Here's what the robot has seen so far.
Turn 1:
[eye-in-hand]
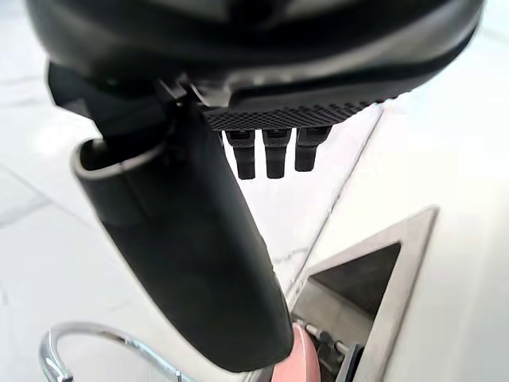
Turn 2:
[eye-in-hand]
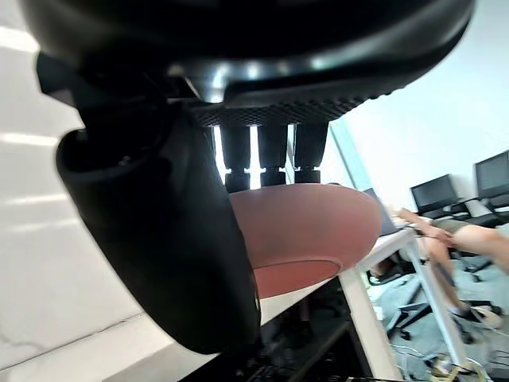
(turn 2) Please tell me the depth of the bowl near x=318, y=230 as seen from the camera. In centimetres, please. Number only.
11
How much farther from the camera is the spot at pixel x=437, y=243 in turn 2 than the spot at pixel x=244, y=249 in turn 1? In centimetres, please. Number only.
111
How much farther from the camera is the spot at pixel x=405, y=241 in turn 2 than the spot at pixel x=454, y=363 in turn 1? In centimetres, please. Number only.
96
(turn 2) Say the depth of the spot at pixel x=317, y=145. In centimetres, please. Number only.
12
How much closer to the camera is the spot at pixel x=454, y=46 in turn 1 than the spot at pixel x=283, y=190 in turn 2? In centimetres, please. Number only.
6
